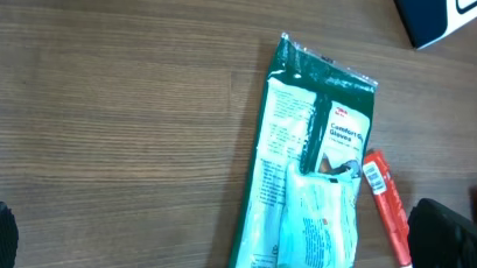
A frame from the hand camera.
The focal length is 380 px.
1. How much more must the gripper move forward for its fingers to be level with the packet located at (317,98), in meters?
0.258 meters
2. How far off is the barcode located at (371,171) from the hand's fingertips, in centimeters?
34.9 centimeters
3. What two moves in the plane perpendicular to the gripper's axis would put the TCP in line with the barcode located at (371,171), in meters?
Right by 0.165 meters and down by 0.180 meters
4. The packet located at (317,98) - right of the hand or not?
Yes
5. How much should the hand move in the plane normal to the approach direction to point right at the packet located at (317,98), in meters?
Right by 0.101 meters and down by 0.098 meters
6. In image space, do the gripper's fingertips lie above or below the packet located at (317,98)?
Below
